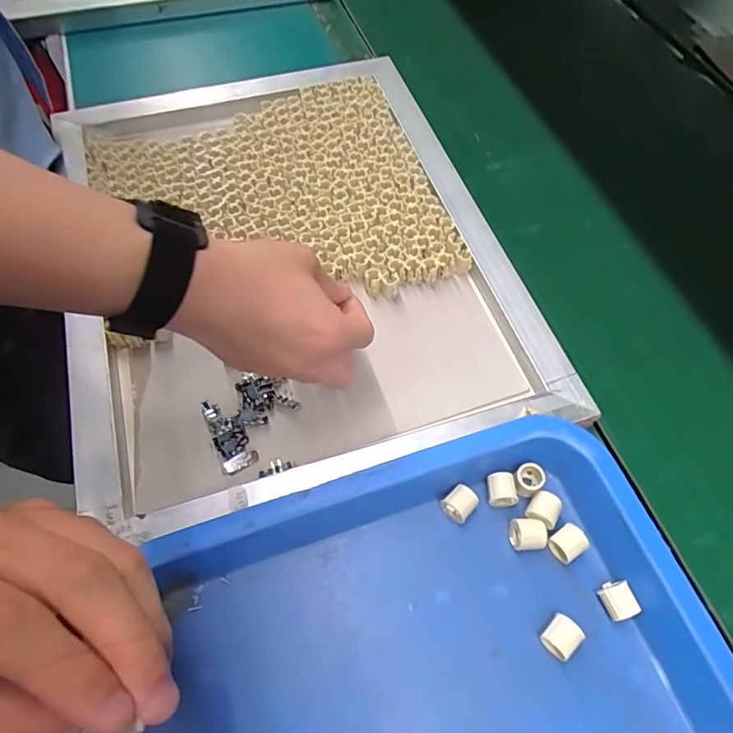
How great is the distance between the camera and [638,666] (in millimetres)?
321

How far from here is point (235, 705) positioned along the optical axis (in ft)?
1.015

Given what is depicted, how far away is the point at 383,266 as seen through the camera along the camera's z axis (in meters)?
0.447

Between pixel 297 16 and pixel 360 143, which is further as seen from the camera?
pixel 297 16

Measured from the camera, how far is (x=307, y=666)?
31.9 centimetres

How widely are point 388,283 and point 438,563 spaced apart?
8.80 inches

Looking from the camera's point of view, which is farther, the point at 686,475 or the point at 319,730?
the point at 686,475

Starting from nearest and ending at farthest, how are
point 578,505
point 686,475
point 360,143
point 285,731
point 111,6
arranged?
point 285,731, point 578,505, point 686,475, point 360,143, point 111,6

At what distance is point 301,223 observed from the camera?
1.540 feet

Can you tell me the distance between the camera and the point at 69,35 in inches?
27.31

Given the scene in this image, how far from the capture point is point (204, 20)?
2.236ft

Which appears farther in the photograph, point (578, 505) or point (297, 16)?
point (297, 16)

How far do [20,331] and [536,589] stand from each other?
1.433ft

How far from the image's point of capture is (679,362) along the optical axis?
1.487 feet

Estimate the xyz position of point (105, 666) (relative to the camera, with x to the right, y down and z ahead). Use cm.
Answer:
(-7.9, 9.1, 15.9)

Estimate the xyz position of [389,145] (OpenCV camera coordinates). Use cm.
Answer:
(2.3, -21.9, 52.1)

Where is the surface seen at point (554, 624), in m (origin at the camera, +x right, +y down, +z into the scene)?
(0.114, 0.157, 0.318)

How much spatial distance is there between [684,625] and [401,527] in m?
0.179

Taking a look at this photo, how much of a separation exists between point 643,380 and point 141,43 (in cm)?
73.0

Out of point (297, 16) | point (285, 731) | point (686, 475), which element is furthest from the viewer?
point (297, 16)

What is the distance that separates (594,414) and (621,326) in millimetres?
122

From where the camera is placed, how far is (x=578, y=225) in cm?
50.4

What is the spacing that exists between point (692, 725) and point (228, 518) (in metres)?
0.300
